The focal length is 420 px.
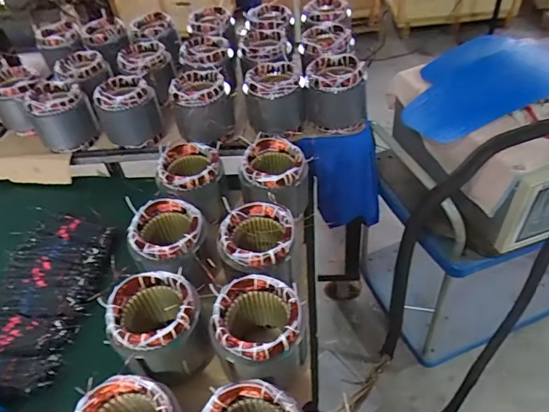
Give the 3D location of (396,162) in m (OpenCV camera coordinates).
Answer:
(0.383, -0.136, 1.324)

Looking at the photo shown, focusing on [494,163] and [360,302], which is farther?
[360,302]

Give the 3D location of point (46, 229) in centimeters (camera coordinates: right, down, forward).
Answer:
(-56.3, 5.8, 103.7)

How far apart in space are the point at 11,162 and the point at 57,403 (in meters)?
0.749

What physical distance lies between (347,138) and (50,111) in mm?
803

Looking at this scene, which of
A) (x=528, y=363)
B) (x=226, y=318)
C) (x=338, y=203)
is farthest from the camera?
(x=528, y=363)

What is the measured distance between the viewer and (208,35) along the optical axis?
1418 mm

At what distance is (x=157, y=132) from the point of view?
46.85 inches

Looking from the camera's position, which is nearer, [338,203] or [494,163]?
[494,163]

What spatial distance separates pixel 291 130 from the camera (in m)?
1.153

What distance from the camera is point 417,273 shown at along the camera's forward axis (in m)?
1.602

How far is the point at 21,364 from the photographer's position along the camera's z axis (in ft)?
2.555

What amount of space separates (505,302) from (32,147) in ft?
5.350

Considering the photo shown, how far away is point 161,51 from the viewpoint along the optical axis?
4.370 ft

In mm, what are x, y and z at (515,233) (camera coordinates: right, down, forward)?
(562, 64, 981)

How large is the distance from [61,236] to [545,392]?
1511mm

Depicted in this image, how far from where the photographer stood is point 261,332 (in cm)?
81.2

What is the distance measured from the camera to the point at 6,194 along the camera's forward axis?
1192 mm

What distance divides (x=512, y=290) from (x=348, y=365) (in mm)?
640

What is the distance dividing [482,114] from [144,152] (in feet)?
3.330

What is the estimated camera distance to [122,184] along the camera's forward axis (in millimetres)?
1258

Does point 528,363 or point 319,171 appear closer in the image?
point 319,171

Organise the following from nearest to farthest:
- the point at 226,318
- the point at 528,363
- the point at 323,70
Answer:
the point at 226,318 → the point at 323,70 → the point at 528,363
